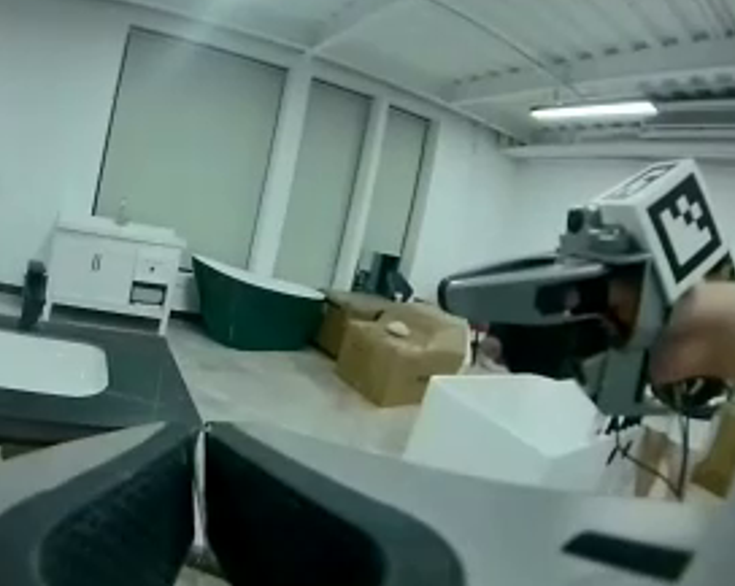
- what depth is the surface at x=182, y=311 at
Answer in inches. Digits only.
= 135.2
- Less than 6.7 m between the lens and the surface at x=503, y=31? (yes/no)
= Yes
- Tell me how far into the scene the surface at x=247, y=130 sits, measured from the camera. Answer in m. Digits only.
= 3.421
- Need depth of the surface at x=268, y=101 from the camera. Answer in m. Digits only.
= 3.457
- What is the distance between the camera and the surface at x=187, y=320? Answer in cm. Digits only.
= 350.0
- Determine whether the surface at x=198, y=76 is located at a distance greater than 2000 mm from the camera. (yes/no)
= Yes
